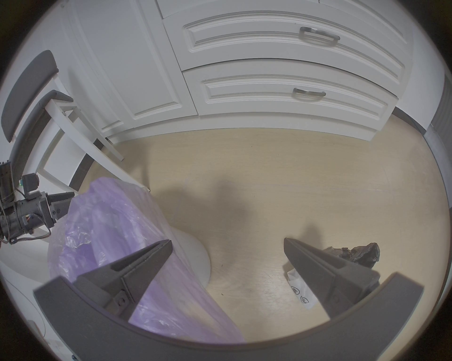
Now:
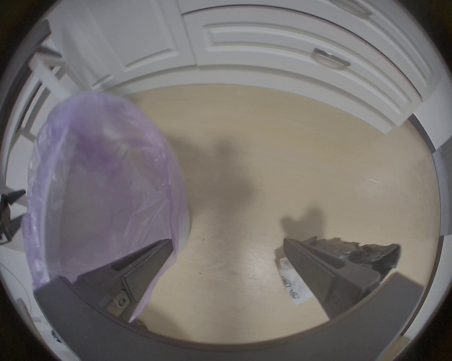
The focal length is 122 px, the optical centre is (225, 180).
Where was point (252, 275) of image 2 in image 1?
[266, 289]
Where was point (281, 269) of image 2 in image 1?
[290, 280]
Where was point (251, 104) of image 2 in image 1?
[246, 145]
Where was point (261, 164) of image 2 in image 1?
[261, 197]
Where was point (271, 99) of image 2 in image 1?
[262, 138]
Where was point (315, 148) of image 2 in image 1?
[305, 174]
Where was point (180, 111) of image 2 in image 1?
[188, 157]
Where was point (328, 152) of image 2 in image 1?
[317, 175]
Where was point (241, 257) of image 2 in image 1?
[255, 276]
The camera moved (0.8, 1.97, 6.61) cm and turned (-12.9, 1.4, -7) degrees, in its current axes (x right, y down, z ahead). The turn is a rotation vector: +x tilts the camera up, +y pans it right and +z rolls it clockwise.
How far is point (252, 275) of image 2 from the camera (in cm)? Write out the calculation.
In image 1: (266, 289)
Lens distortion: too large to triangulate
Depth ~ 20.3 cm
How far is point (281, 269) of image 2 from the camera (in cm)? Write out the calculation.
In image 1: (290, 280)
Lens distortion: too large to triangulate
Depth ~ 17.7 cm
